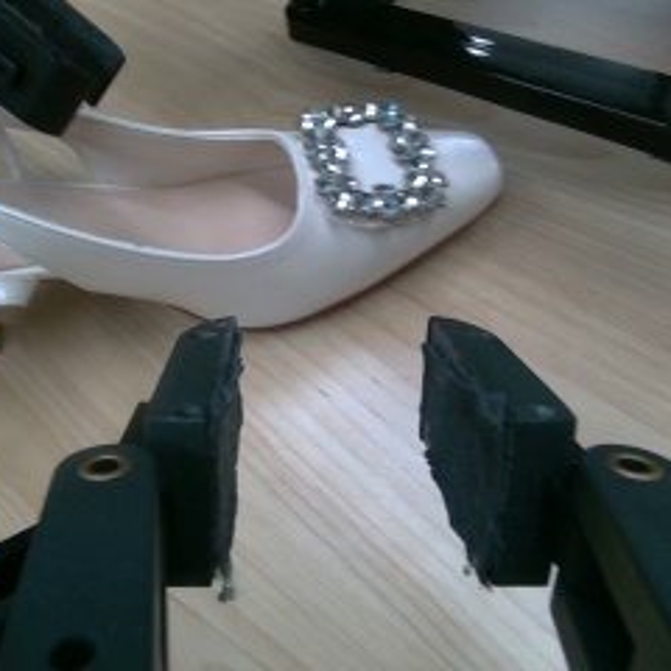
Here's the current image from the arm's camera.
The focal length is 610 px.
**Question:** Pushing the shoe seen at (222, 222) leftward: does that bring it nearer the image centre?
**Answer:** No

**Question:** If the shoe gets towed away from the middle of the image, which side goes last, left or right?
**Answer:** Right

